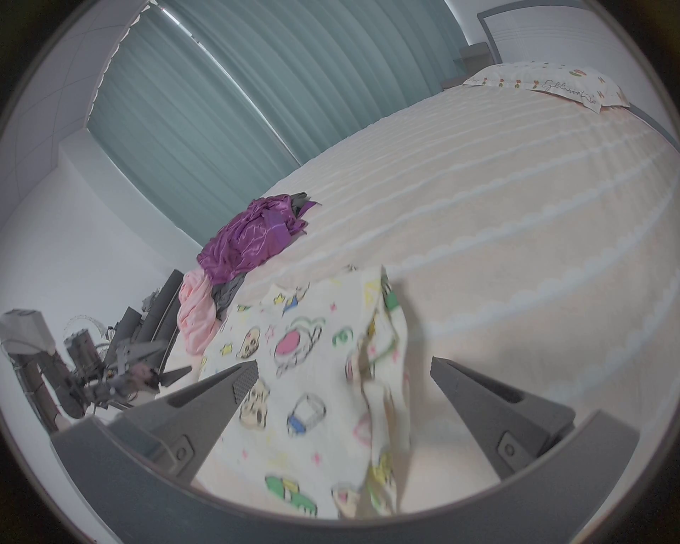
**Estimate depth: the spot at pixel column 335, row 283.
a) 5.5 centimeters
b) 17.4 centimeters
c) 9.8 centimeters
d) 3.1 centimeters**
b) 17.4 centimeters

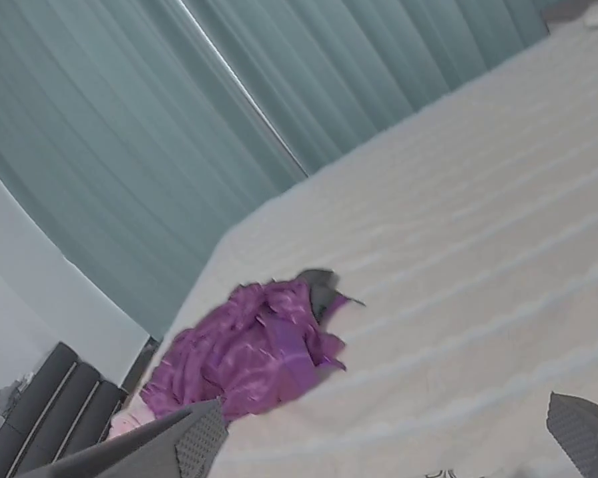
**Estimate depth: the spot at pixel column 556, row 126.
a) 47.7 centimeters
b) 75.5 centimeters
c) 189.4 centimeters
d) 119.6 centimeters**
a) 47.7 centimeters

